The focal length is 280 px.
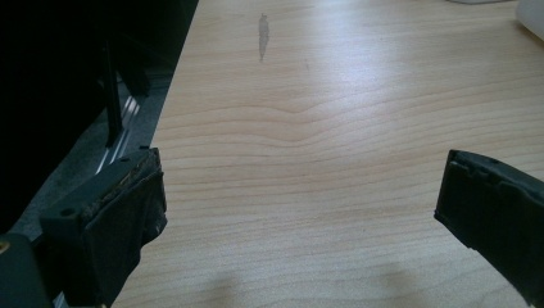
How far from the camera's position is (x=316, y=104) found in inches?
6.90

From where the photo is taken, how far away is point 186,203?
0.442 ft

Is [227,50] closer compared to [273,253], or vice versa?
[273,253]

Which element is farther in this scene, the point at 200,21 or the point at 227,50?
the point at 200,21

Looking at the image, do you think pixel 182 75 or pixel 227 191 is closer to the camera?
pixel 227 191

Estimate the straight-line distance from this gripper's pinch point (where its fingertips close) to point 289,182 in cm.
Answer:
2.9

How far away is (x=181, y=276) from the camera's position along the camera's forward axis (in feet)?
0.367

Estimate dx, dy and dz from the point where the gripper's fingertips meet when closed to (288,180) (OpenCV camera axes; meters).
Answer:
(-0.002, 0.011, 0.027)

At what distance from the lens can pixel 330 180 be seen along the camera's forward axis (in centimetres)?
13.7

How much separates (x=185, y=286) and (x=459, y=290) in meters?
0.102

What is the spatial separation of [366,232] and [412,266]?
2.0 centimetres

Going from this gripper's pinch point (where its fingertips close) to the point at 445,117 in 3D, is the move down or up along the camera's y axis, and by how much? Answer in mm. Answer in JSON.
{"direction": "up", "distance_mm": 23}

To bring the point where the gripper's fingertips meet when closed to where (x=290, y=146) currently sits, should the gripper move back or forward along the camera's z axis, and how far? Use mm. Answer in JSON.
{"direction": "forward", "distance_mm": 42}

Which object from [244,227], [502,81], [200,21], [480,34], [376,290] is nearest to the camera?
[376,290]

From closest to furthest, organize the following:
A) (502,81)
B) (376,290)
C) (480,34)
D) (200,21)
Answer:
1. (376,290)
2. (502,81)
3. (480,34)
4. (200,21)

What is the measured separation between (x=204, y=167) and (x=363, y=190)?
0.082m

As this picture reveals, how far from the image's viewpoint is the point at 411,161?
0.460 ft

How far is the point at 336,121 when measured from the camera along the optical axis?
16.4 centimetres

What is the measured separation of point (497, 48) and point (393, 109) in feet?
0.357

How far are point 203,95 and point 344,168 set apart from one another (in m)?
0.110

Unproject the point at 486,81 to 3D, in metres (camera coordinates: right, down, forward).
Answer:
(0.137, -0.047, 0.177)

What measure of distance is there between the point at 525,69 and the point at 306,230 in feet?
0.607

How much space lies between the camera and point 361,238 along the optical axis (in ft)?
0.380

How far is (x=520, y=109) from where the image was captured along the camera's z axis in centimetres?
15.8

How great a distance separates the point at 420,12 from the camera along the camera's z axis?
0.816ft

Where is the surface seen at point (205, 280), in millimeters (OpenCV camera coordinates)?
(-26, 50, 110)

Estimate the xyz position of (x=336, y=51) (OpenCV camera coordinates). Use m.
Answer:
(0.050, -0.079, 0.216)
